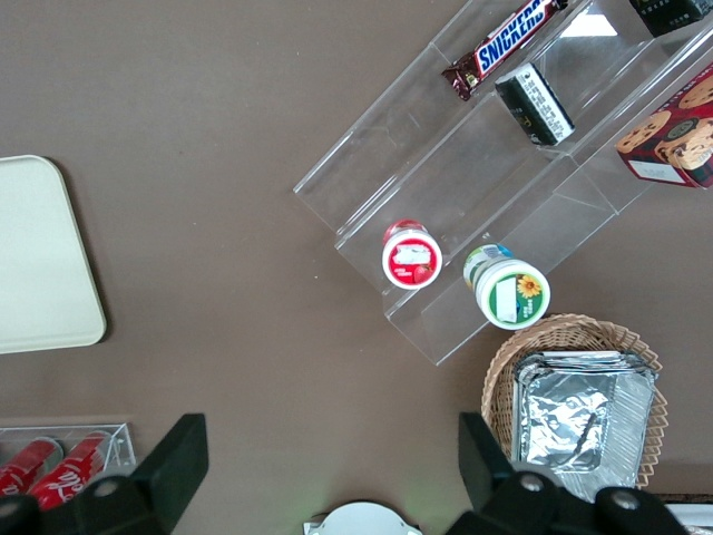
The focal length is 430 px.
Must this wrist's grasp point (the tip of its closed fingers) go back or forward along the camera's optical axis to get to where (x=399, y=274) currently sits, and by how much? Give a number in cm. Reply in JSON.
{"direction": "forward", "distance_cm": 24.3}

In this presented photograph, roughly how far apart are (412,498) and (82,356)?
1.793 feet

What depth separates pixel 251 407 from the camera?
640 millimetres

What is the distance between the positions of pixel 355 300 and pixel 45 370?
47.9 centimetres

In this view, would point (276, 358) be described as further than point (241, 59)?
Yes

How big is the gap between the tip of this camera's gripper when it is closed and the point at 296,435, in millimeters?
541

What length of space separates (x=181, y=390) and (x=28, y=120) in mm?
410

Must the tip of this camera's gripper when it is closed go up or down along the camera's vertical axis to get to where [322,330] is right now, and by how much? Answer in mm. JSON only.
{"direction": "down", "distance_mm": 34}

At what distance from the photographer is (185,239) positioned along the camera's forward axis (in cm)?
57.2

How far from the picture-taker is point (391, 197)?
0.470 meters

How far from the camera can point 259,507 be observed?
69.0cm

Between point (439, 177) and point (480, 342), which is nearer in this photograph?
point (439, 177)

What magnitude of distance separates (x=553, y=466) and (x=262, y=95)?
24.60 inches

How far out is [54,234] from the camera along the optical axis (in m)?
0.573

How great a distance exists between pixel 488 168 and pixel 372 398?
36.4 centimetres

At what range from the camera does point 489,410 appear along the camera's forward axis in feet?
1.904

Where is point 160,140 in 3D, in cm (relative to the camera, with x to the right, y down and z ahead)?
(-25.3, -16.1, 53.8)

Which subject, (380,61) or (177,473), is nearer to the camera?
(177,473)

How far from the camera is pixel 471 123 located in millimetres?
447

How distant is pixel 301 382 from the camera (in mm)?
626

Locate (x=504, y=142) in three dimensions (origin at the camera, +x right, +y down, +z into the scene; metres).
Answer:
(0.148, -0.132, 0.447)

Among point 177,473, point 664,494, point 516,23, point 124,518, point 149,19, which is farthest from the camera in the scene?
point 664,494

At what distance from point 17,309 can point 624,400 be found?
83.6 cm

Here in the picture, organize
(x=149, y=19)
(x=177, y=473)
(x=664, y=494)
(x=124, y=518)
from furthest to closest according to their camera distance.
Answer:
(x=664, y=494) > (x=149, y=19) > (x=177, y=473) > (x=124, y=518)

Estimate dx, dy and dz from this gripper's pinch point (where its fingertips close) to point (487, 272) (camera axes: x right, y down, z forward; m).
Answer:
(0.110, -0.050, 0.188)

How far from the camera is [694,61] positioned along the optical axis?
36.0 centimetres

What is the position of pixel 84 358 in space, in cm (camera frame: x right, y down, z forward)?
(-40.9, 13.3, 62.6)
